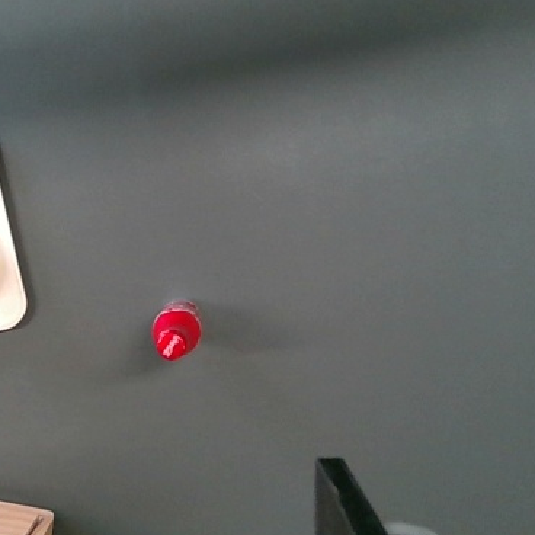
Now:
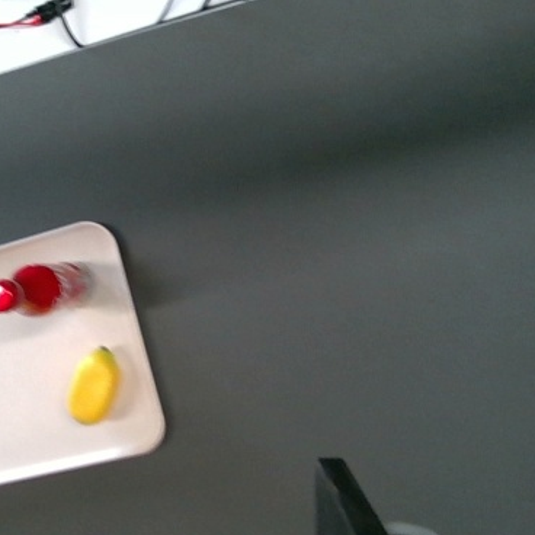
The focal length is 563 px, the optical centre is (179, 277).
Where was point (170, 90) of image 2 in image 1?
[43, 7]
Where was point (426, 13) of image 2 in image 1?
out of view
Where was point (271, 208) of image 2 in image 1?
[127, 117]
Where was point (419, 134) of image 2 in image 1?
[254, 60]
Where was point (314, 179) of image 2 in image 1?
[165, 94]
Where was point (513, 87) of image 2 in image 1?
[332, 25]
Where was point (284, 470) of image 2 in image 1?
[129, 346]
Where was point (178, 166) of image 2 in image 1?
[47, 75]
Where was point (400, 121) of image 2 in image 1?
[239, 47]
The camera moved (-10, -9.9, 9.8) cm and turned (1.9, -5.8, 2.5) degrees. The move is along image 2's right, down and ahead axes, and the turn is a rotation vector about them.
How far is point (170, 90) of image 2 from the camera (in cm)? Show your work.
In image 1: (43, 7)
Lens distortion: small
Corrected for the turn = (43, 7) rotated by (-1.9, 5.8, -2.5) degrees = (93, 39)
Shift in x = 93 - 170 = -77 px
Pixels from centre = 93 - 179 = -86 px
Depth = (focal length * move right - pixels from centre * move ahead) / shift = (563 * (-10) - (-86) * 9.8) / (-77) = (-5630 - (-842.8)) / (-77) = -4787.2 / (-77) = 62.2 cm
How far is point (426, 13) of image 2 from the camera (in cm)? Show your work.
In image 1: out of view, so can't triangulate
Estimated depth ≈ 57.8 cm
